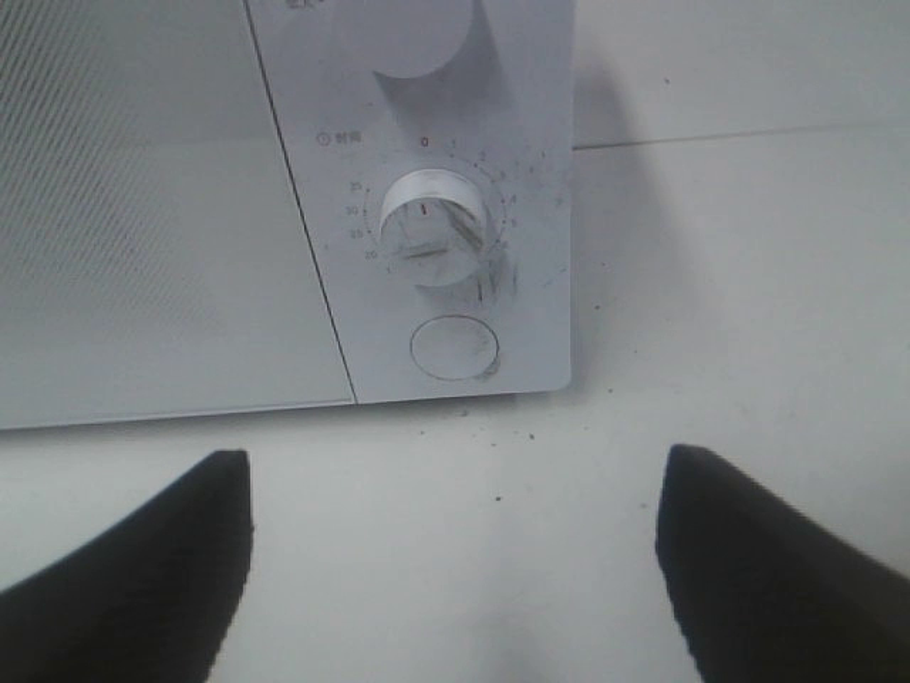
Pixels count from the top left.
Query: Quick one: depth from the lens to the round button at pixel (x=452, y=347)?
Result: 28.7 cm.
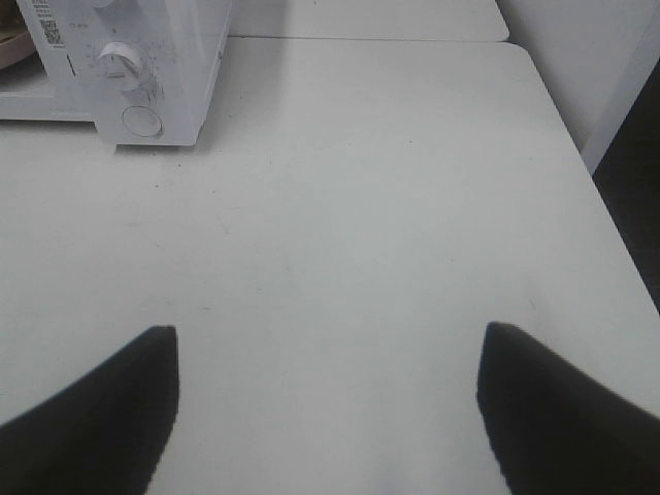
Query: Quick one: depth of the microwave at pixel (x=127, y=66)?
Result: 43.2 cm.
